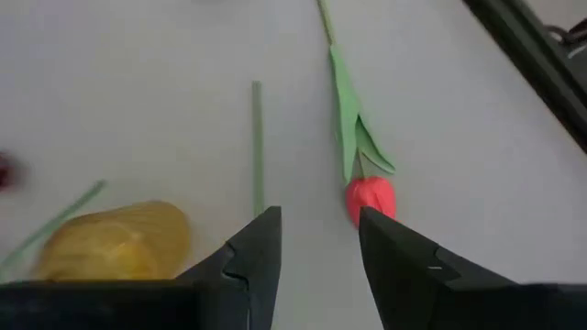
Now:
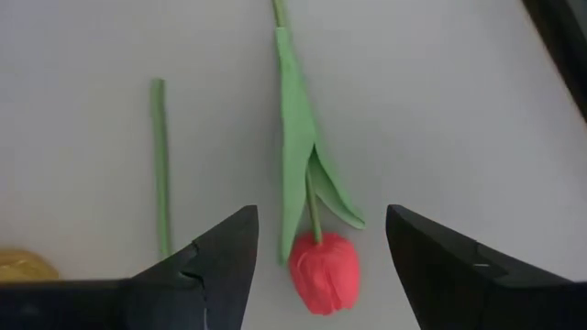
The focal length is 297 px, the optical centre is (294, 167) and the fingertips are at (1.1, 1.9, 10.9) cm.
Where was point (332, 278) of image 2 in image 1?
[378, 200]
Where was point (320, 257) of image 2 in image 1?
[368, 186]
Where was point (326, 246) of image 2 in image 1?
[371, 181]
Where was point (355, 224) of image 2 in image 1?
[389, 169]
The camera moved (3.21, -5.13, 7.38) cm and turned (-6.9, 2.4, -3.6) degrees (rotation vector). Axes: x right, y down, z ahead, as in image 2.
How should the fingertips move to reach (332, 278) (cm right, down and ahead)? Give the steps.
Match in image 1: (378, 200)
Lens distortion: small
With the camera's turn undone = (378, 200) rotated by (6.9, -2.4, 3.6) degrees = (363, 169)
Disparity in y = 169 − 278 = -109 px
Pixels from centre = 169 − 167 = 2 px
Depth = (focal length × move down − pixels from centre × move ahead) ÷ disparity = (297 × (-5.13) − 2 × 7.38) ÷ (-109) = (-1523.61 − 14.76) ÷ (-109) = -1538.37 ÷ (-109) = 14.1 cm
Right of the camera = (x − centre x) × depth ÷ focal length = (332 − 294) × 14.1 ÷ 297 = 1.8 cm
Down from the camera = (y − centre y) × depth ÷ focal length = (278 − 167) × 14.1 ÷ 297 = 5.3 cm
Offset = (right, down, depth) − fingertips = (1.8, 5.3, 14.1) − (1.1, 1.9, 10.9) = (0.7, 3.4, 3.2) cm
Between the fingers? no
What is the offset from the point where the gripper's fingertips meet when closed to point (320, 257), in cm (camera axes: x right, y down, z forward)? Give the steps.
Match in image 1: (368, 186)
Lens distortion: small
With the camera's turn undone = (368, 186) rotated by (6.9, -2.4, 3.6) degrees = (355, 154)
Disparity in y = 154 − 257 = -103 px
Pixels from centre = 154 − 167 = -13 px
Depth = (focal length × move down − pixels from centre × move ahead) ÷ disparity = (297 × (-5.13) − (-13) × 7.38) ÷ (-103) = (-1523.61 − (-95.94)) ÷ (-103) = -1427.67 ÷ (-103) = 13.9 cm
Right of the camera = (x − centre x) × depth ÷ focal length = (320 − 294) × 13.9 ÷ 297 = 1.2 cm
Down from the camera = (y − centre y) × depth ÷ focal length = (257 − 167) × 13.9 ÷ 297 = 4.2 cm
Offset = (right, down, depth) − fingertips = (1.2, 4.2, 13.9) − (1.1, 1.9, 10.9) = (0.1, 2.3, 3.0) cm
Between the fingers? no
